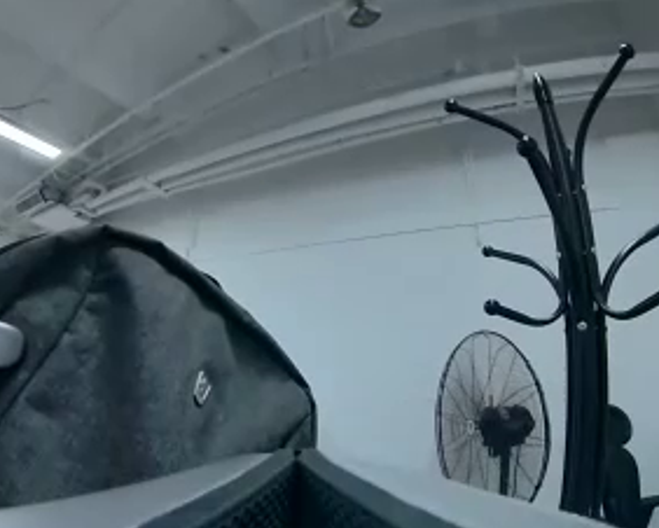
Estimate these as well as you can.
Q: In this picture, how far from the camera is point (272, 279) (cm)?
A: roughly 257.7 centimeters
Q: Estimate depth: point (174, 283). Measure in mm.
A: roughly 241 millimeters
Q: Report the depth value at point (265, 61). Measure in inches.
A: roughly 93.9 inches
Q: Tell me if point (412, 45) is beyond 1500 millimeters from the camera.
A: yes
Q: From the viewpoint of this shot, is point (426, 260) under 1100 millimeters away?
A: no
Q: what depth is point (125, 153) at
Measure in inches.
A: roughly 117.7 inches
